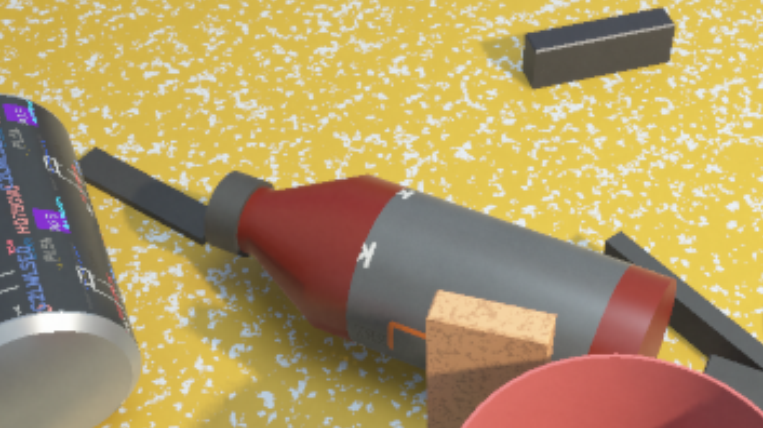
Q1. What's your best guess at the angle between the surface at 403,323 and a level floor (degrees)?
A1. 71°

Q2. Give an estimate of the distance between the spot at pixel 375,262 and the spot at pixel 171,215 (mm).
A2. 121 millimetres

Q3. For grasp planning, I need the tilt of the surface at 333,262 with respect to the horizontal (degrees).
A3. 47°

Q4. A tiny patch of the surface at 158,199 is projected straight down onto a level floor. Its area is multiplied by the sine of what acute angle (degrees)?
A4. 89°

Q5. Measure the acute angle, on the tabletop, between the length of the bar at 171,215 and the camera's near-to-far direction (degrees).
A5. 52°

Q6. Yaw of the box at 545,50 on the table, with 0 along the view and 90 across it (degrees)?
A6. 76°

